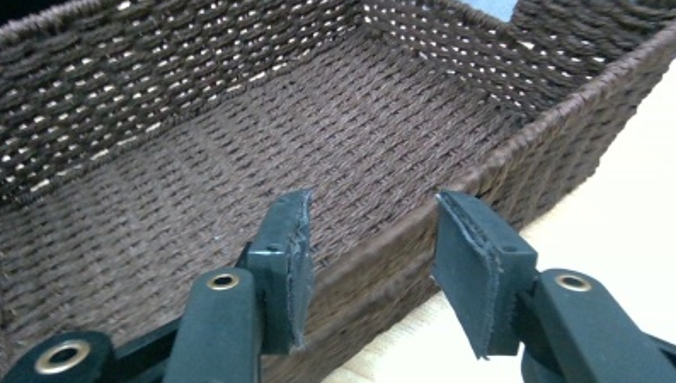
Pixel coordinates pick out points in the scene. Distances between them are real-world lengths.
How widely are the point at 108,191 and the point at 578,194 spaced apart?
1.119 feet

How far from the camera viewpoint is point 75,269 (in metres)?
0.246

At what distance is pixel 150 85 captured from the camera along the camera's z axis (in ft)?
0.972

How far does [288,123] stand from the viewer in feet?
1.016

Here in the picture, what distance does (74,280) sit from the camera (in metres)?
0.242

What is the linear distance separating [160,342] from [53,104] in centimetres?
28.0

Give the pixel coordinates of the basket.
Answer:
(458, 182)

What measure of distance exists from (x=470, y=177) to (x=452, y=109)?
0.182 metres

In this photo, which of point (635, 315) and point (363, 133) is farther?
point (363, 133)

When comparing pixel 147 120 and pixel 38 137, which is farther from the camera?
pixel 147 120

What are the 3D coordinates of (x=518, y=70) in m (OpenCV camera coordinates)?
(0.137, -0.092, 0.278)

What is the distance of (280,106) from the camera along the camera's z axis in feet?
1.060

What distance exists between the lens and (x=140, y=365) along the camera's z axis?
0.061 m

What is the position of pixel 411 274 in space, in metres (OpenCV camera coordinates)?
(0.034, 0.039, 0.172)

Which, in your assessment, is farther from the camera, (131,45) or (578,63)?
(131,45)

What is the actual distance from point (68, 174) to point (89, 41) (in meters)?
0.104

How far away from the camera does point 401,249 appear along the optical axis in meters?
0.139

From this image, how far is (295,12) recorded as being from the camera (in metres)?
0.335
